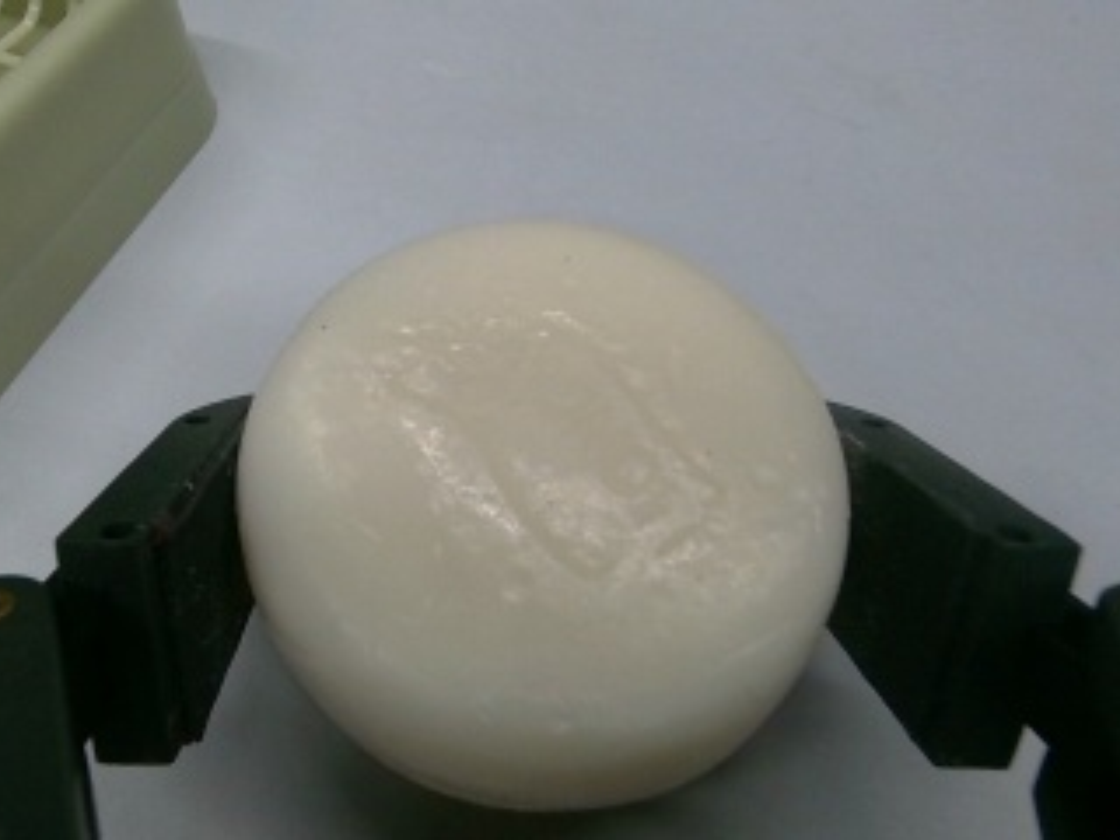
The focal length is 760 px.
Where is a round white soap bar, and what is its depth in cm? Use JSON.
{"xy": [540, 484], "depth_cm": 6.9}
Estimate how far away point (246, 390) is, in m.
0.123
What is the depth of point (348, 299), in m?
0.081
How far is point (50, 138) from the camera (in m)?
0.116
